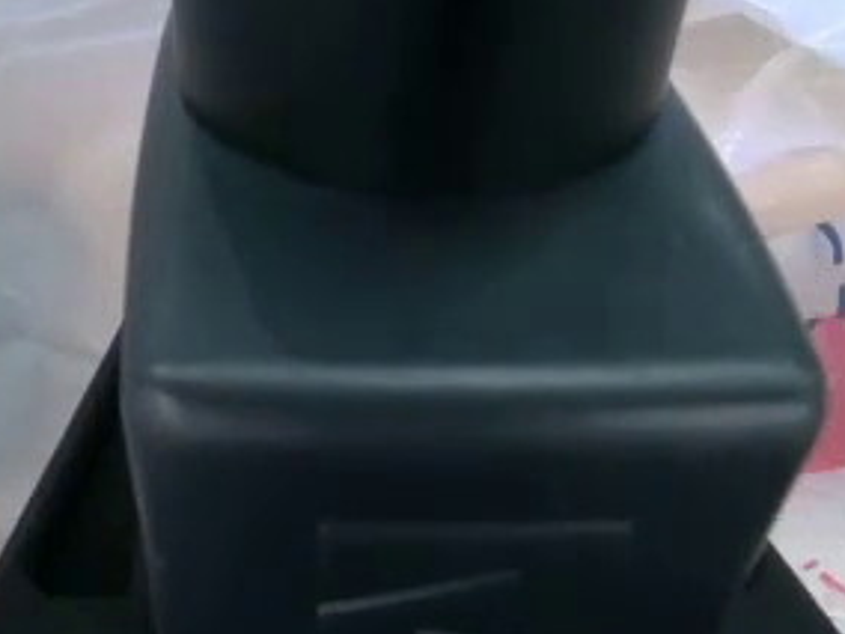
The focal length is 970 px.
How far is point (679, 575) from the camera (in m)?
0.06
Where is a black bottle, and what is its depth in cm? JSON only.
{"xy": [474, 373], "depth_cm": 5.0}
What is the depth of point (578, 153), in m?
0.06
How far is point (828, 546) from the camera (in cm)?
16.3
